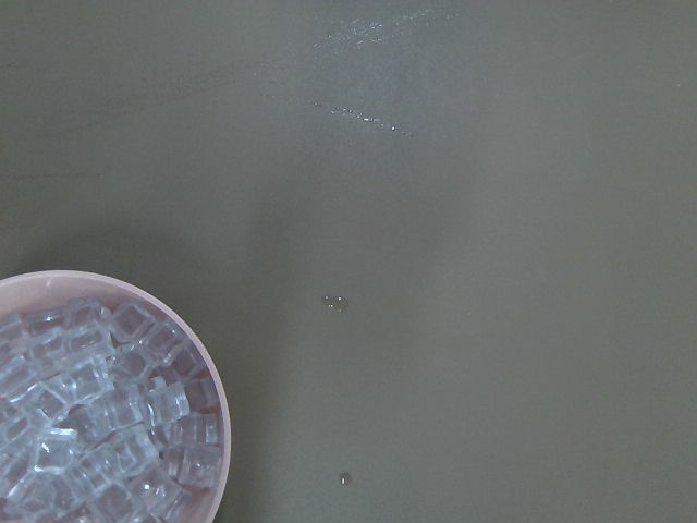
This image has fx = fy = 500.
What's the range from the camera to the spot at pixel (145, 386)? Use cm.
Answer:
32.7
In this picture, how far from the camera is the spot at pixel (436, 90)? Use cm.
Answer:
42.7
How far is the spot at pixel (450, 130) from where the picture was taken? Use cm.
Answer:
42.4
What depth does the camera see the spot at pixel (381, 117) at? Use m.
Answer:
0.421
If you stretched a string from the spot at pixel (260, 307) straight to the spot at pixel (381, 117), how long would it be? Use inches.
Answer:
7.3
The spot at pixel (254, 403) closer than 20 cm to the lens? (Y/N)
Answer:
N
